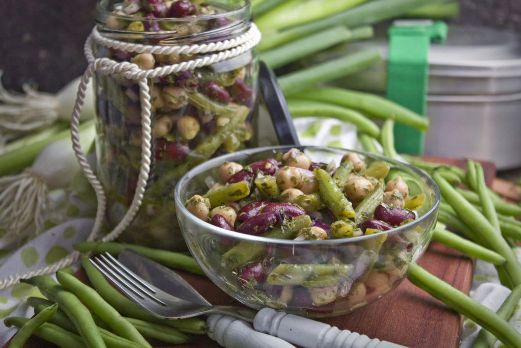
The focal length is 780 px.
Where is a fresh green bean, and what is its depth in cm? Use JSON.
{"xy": [365, 105], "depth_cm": 61.7}
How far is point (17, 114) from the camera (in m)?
0.659
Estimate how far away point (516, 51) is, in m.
0.653
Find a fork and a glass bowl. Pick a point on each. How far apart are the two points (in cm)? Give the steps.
Fork: pixel (157, 295), depth ≈ 39.4 cm
Glass bowl: pixel (306, 261), depth ≈ 34.8 cm
Offset in the image plane ≈ 7.5 cm
Depth offset = 39.4 - 34.8 = 4.6 cm
Total distance = √(offset in the image plane² + depth offset²) = √(7.5² + 4.6²) = 8.8 cm
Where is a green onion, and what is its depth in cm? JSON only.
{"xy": [328, 70], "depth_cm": 62.7}
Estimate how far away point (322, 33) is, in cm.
65.1
